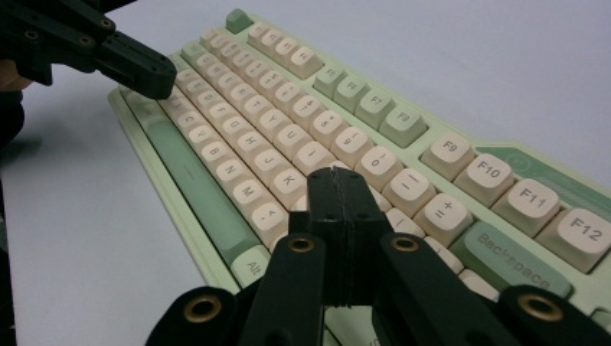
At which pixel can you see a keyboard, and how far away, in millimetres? (218, 137), 187 millimetres
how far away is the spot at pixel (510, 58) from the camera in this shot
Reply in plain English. Somewhere near 232 millimetres.
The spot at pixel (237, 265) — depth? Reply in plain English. The spot at pixel (237, 265) sits about 134 millimetres away.
